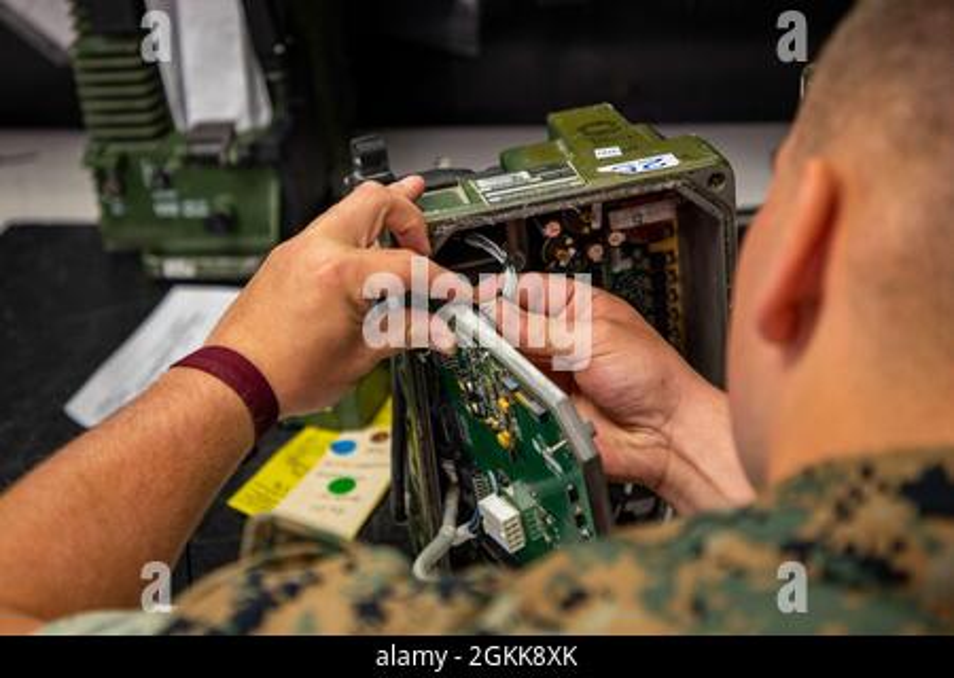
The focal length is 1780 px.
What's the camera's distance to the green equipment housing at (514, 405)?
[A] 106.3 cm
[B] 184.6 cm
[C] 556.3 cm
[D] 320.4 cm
A

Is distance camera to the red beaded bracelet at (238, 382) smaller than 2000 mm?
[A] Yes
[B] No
A

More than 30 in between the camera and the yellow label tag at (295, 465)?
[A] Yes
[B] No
A

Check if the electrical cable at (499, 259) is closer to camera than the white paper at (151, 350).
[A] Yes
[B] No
A

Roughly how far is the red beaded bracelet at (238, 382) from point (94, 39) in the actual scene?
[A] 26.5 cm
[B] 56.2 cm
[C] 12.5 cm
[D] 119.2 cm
B

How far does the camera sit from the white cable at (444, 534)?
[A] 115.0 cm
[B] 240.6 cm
A

